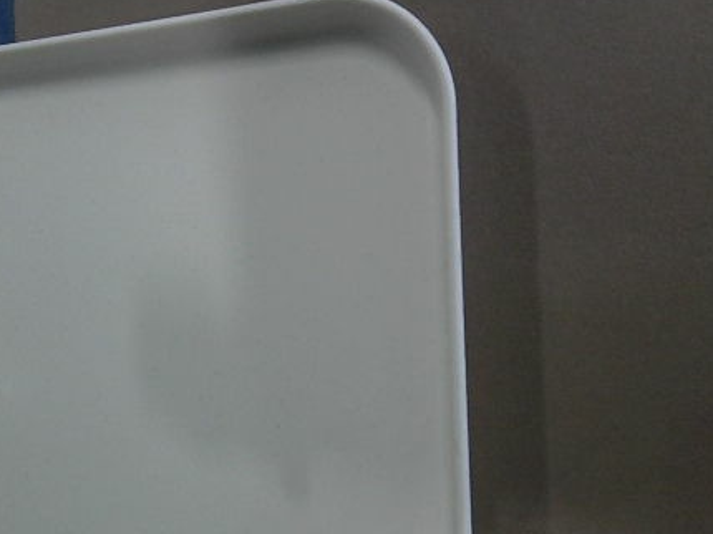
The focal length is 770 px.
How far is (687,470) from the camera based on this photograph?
191 millimetres

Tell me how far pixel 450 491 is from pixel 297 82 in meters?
0.12

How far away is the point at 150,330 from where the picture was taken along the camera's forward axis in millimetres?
235

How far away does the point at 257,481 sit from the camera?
8.74 inches

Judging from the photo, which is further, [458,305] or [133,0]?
[133,0]

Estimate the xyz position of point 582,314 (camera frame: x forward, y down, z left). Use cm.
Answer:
(19.9, 1.2, -5.8)

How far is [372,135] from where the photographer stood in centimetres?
21.3

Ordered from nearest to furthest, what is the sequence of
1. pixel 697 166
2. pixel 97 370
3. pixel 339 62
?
pixel 697 166 → pixel 339 62 → pixel 97 370

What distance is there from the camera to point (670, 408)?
192 mm

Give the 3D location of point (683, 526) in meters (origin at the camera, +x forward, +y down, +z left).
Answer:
(0.191, 0.063, -0.079)

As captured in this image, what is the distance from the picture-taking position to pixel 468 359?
20.7cm

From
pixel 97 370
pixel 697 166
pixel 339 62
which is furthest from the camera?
pixel 97 370

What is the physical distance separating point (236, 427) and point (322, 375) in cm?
3.1

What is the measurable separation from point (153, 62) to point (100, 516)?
0.466 ft

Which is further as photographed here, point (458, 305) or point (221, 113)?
point (221, 113)

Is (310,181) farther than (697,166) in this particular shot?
Yes

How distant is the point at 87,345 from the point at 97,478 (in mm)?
41

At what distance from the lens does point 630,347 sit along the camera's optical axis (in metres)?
0.20

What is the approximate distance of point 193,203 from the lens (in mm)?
231

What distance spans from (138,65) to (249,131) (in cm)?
4.5

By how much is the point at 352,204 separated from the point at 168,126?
0.215 ft

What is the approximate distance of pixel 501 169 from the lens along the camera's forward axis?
20.5 centimetres

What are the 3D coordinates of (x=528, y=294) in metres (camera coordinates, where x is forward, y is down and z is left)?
(0.203, 0.007, -0.045)
